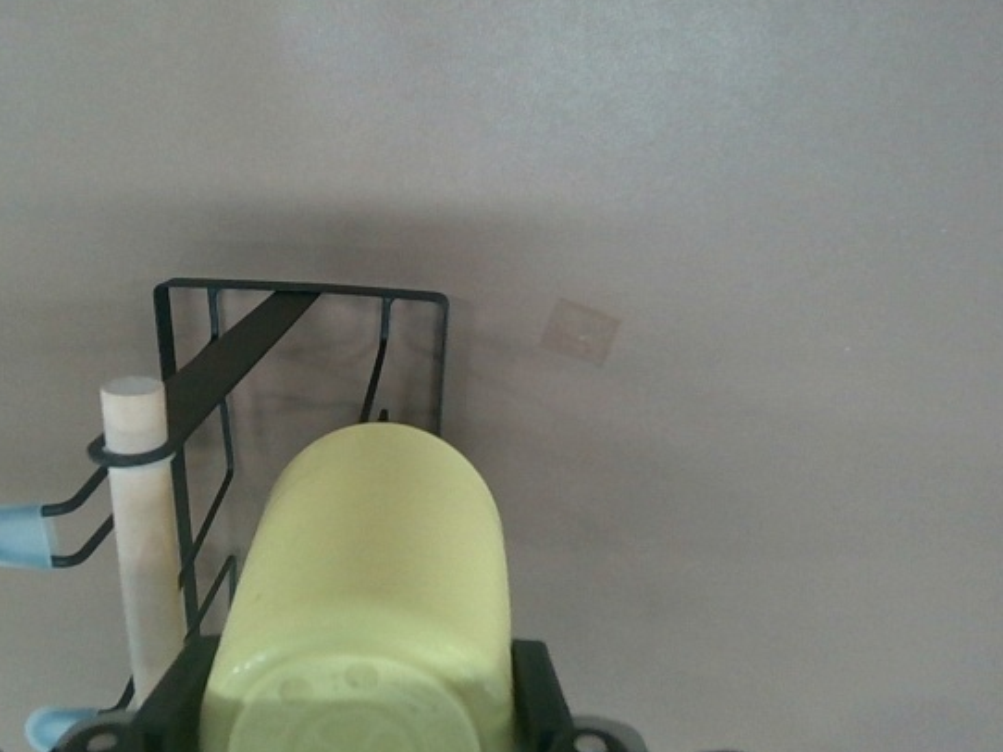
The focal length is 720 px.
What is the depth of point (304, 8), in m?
0.281
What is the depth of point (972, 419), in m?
0.317
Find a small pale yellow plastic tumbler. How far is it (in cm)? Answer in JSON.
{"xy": [359, 706], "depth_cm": 11.7}
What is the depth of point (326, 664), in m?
0.115
